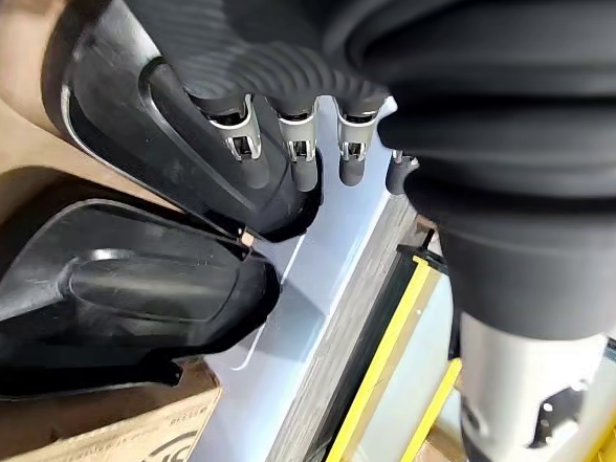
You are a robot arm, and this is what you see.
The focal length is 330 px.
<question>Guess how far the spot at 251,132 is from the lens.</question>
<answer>Looks like 15 cm.</answer>
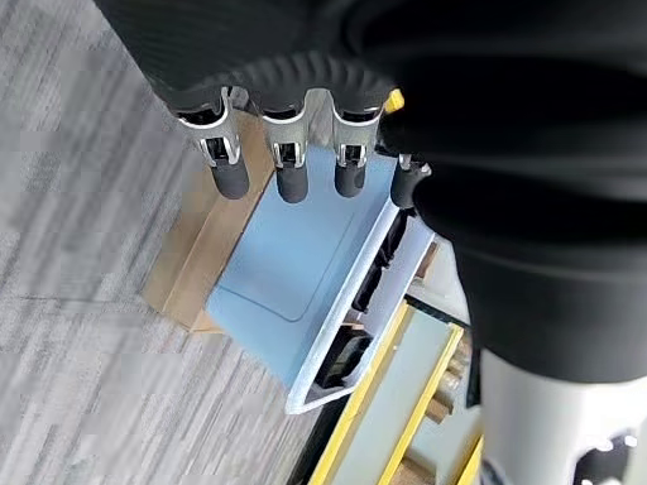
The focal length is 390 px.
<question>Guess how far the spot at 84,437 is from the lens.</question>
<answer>Looks like 80 cm.</answer>
